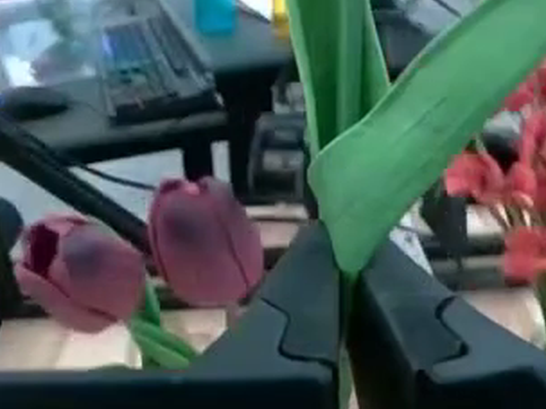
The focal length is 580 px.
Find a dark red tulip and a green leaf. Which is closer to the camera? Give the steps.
Dark red tulip: pixel (81, 273), depth ≈ 16.1 cm
Green leaf: pixel (164, 347), depth ≈ 21.4 cm
Compare the depths: 16.1 < 21.4
Closer to the camera: dark red tulip
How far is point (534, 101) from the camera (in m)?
0.302
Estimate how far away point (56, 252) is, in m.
0.162
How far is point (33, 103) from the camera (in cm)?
86.0
